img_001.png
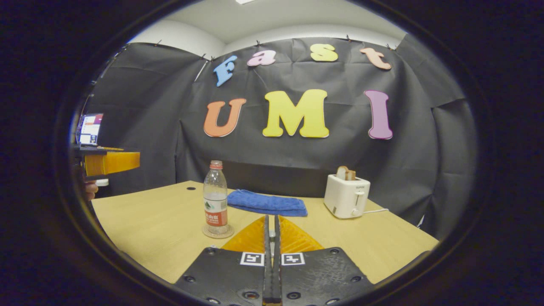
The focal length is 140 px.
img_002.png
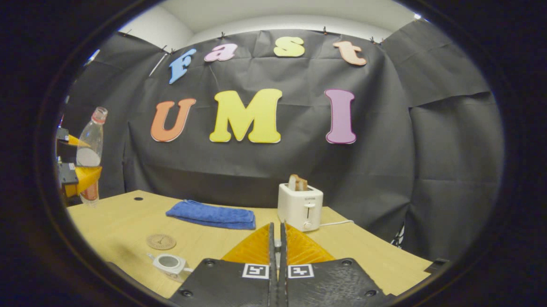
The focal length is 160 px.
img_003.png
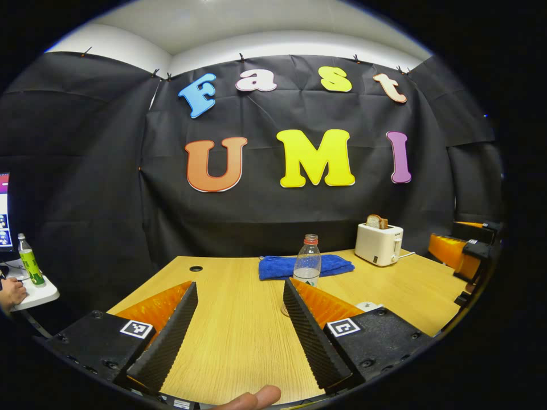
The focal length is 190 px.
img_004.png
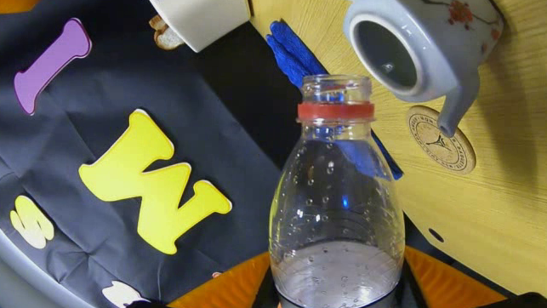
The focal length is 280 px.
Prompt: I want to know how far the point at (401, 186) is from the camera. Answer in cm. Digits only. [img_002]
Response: 63.7

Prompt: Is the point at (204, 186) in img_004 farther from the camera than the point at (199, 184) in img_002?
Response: no

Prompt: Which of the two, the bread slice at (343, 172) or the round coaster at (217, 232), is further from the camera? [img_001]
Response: bread slice

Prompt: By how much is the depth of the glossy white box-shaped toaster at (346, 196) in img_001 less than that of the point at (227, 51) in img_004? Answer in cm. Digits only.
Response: 11.3

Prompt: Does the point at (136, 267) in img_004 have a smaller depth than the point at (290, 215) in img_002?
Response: no

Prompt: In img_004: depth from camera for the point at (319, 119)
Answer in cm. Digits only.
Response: 9.1

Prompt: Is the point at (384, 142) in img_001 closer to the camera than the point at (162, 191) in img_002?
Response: yes

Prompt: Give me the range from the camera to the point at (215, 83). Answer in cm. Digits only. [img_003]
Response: 75.9

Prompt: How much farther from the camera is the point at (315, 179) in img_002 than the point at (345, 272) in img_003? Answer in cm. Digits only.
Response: 17.8

